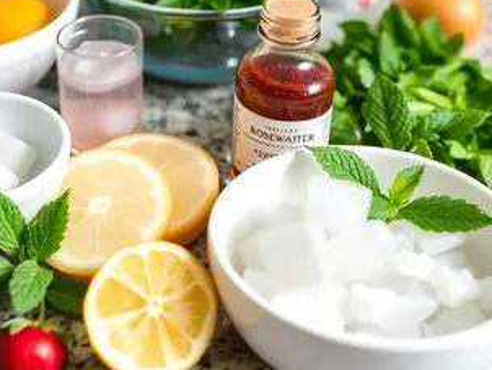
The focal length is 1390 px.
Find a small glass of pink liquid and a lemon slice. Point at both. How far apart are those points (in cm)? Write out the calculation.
Small glass of pink liquid: at (100, 79), depth ≈ 81.1 cm
Lemon slice: at (150, 312), depth ≈ 67.8 cm
Difference in the image plane ≈ 11.4 cm
Depth difference = 81.1 - 67.8 = 13.3 cm
Straight-line distance = √(difference in the image plane² + depth difference²) = √(11.4² + 13.3²) = 17.5 cm
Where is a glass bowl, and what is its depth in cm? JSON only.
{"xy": [180, 28], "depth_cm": 84.3}
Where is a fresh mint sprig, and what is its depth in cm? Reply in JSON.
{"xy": [2, 273], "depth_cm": 69.4}
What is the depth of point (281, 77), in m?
0.735
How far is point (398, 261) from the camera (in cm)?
67.4
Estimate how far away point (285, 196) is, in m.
0.717
